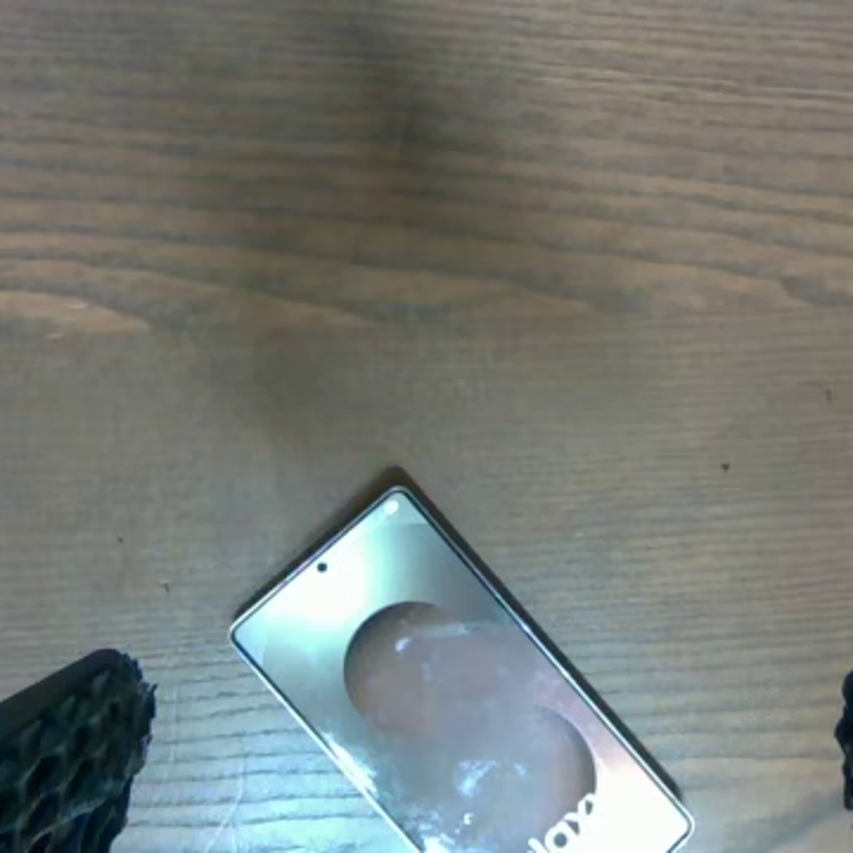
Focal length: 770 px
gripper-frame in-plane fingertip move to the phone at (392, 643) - Left by 3.6 cm, then down by 10.7 cm.
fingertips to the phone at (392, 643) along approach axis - 13.0 cm.
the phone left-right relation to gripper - Left.
